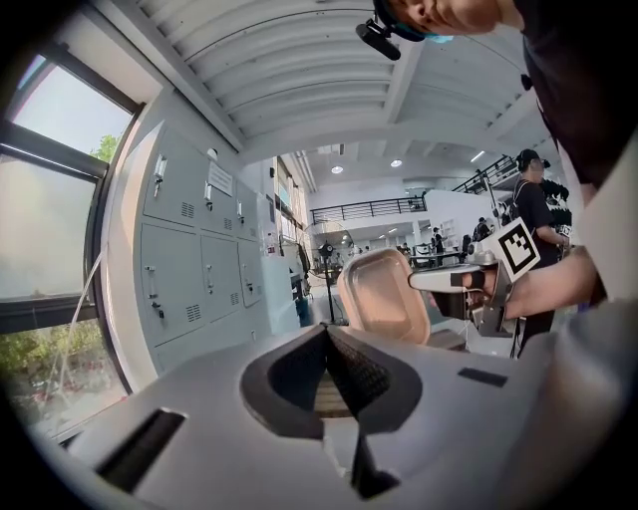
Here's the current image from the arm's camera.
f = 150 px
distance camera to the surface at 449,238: 4.85 metres
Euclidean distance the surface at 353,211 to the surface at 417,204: 3.03 metres
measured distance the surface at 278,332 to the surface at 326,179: 6.31 metres
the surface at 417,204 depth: 6.06 metres
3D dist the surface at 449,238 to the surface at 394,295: 6.76 metres
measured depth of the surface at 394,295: 0.22 metres
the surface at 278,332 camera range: 1.17 metres
